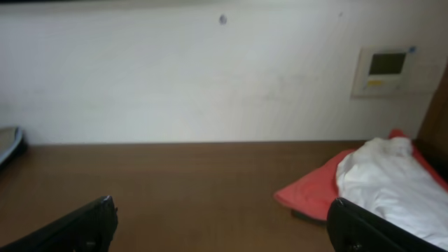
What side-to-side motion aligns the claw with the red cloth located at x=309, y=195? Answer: Right: 17.3 centimeters
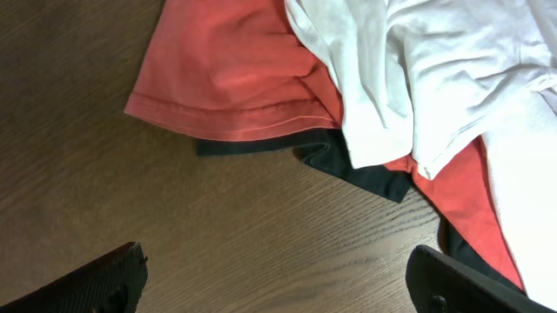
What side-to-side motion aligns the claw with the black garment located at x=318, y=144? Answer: Right: 2.8 centimeters
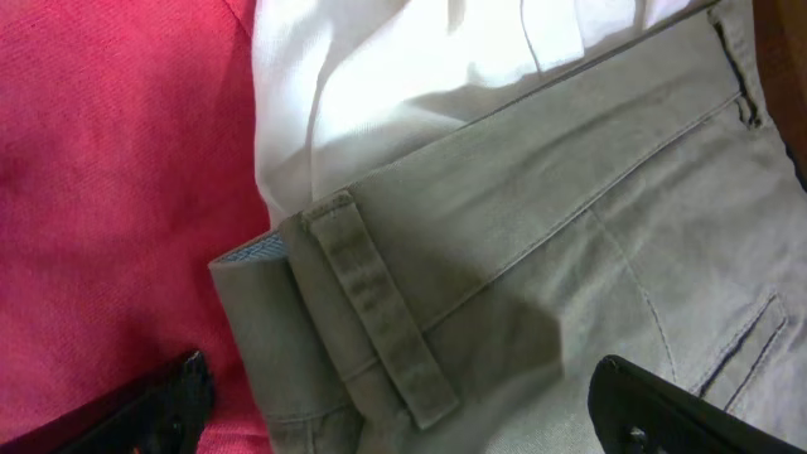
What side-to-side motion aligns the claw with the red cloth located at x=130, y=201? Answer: Left: 6.2 centimeters
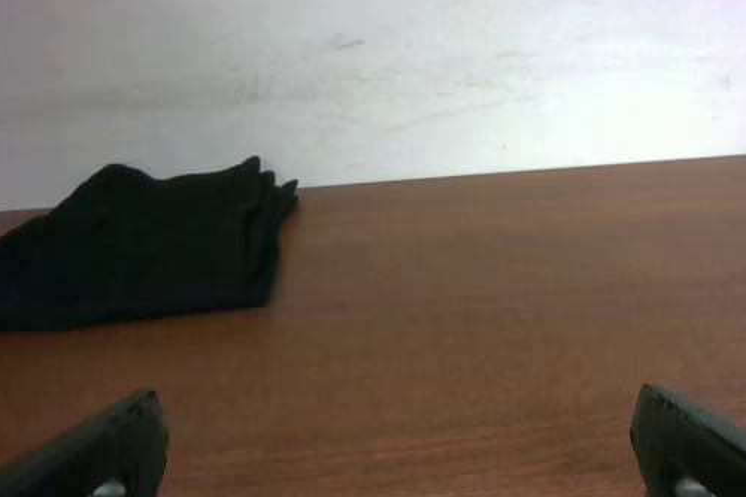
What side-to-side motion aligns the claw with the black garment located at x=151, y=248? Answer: Left: 24.7 centimeters
